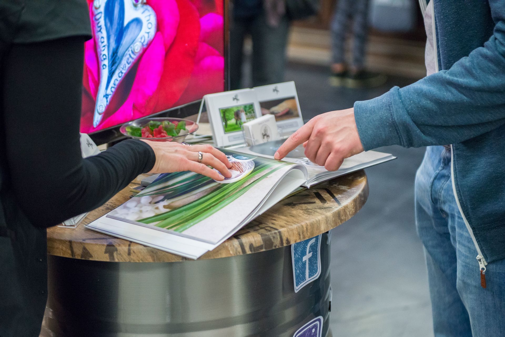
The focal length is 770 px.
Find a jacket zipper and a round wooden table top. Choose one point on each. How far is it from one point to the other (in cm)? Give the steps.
Jacket zipper: pixel (466, 224), depth ≈ 140.0 cm
Round wooden table top: pixel (247, 240), depth ≈ 124.6 cm
Gap across the image ≈ 39.8 cm
Depth gap = 140.0 − 124.6 = 15.4 cm
Total distance = √(gap across the image² + depth gap²) = √(39.8² + 15.4²) = 42.7 cm
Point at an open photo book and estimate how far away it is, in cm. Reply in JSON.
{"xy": [212, 201], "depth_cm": 130.9}
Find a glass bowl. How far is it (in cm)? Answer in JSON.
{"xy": [160, 120], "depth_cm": 166.5}
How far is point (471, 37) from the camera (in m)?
1.375
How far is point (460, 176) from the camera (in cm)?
139.5
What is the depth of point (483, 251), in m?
1.386
